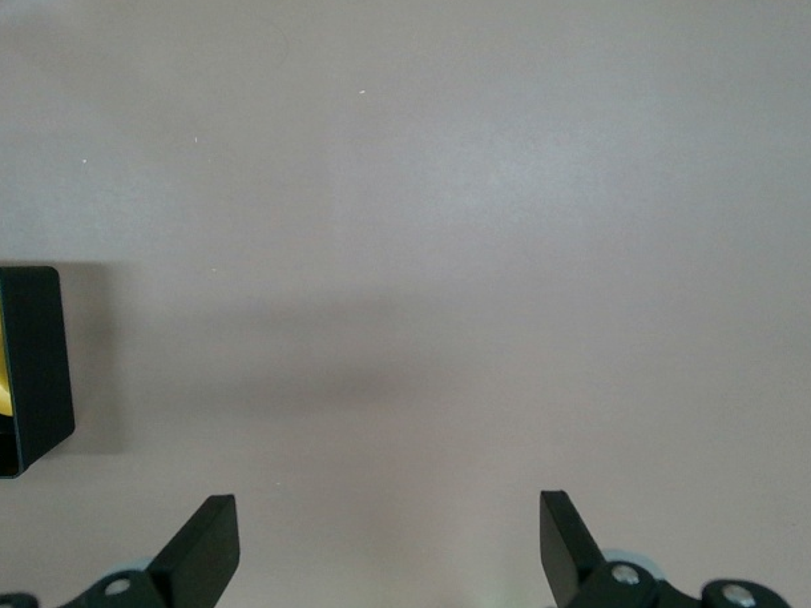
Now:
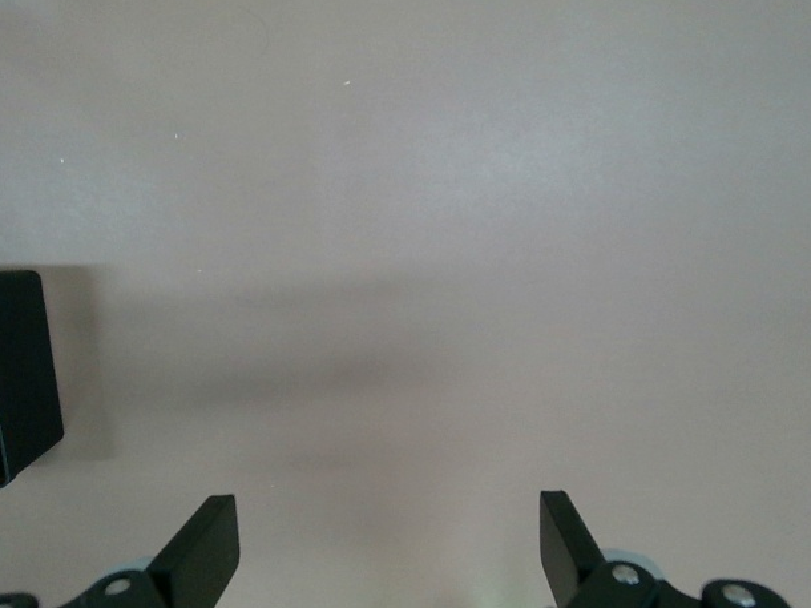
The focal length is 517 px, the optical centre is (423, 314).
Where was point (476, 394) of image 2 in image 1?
[481, 396]
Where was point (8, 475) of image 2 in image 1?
[21, 465]
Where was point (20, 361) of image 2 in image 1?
[37, 354]
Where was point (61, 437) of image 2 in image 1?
[72, 431]
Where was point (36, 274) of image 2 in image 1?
[55, 270]
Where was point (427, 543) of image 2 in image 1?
[429, 543]
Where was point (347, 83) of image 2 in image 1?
[363, 92]
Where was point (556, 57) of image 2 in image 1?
[563, 72]
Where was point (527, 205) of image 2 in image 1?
[533, 213]
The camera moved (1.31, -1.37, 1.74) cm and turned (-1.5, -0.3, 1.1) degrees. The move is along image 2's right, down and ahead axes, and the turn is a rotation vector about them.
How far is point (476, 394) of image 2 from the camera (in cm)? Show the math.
Match in image 1: (481, 396)
Lens distortion: small
With the camera's turn undone = (481, 396) rotated by (1.5, 0.3, -1.1) degrees = (485, 381)
Parallax in y = 381 - 394 = -13 px
Pixels from centre = 381 - 314 = 67 px
Depth = (focal length * move down - pixels from centre * move ahead) / parallax = (517 * (-1.37) - 67 * 1.74) / (-13) = (-708.29 - 116.58) / (-13) = -824.87 / (-13) = 63.5 cm
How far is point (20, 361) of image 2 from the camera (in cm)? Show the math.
Match in image 1: (37, 354)
Lens distortion: small
With the camera's turn undone = (37, 354) rotated by (1.5, 0.3, -1.1) degrees = (43, 348)
Parallax in x = 43 - 20 = 23 px
Pixels from centre = 43 - 423 = -380 px
Depth = (focal length * move right - pixels from centre * move ahead) / parallax = (517 * 1.31 - (-380) * 1.74) / 23 = (677.27 - (-661.2)) / 23 = 1338.47 / 23 = 58.2 cm
